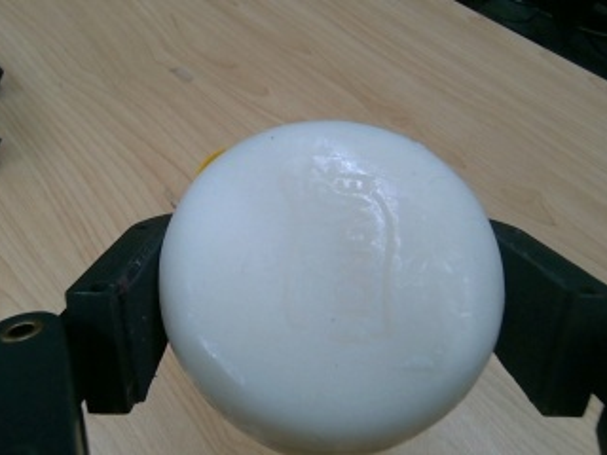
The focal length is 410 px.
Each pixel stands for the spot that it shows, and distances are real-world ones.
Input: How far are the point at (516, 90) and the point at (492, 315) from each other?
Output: Estimated: 33.4cm.
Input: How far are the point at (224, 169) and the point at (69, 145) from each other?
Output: Estimated: 25.0cm.
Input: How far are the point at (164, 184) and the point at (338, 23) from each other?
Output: Estimated: 23.4cm.
